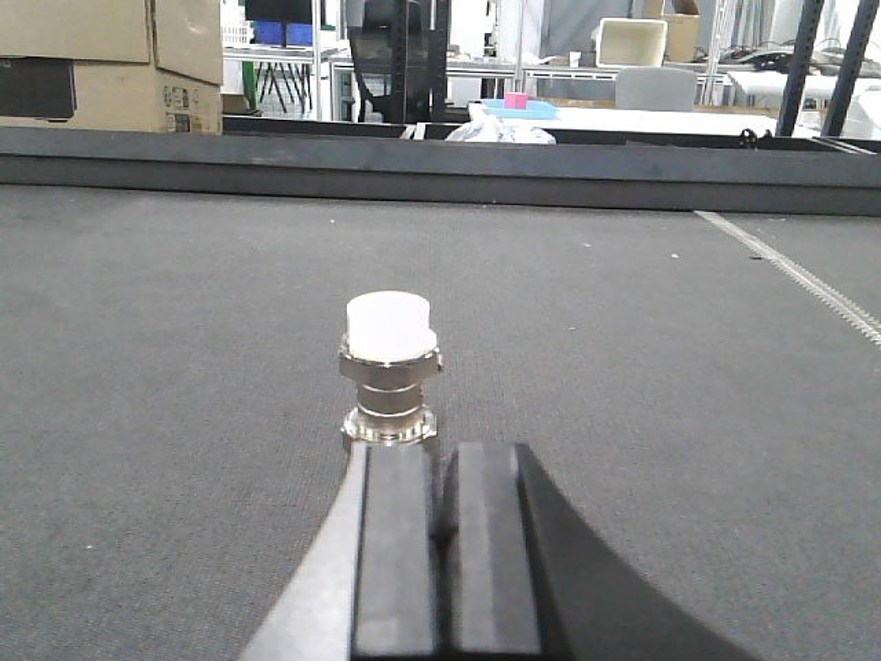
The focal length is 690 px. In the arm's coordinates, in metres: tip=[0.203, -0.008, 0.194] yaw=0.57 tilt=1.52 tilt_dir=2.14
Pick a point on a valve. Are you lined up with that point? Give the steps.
Valve: pixel (393, 369)
Going straight down, the gripper lands at: (439, 481)
Offset right in the picture ~ -0.020 m
Offset up in the picture ~ 0.192 m
Picture right, in the arm's axes = (cos(yaw), sin(yaw)) = (cos(0.57), sin(0.57)) = (0.842, 0.540)
Picture up, in the arm's axes = (-sin(yaw), cos(yaw)) = (-0.540, 0.842)
Move = offset right * picture right + offset up * picture up = -0.020 * (0.842, 0.540) + 0.192 * (-0.540, 0.842) = (-0.121, 0.151) m
Goal = tip + move = (0.203, -0.008) + (-0.121, 0.151) = (0.082, 0.143) m
Length of the move = sqrt((-0.121)**2 + 0.151**2) = 0.193 m
Lined up (within 0.02 m)? 0.193 >= 0.02, so no
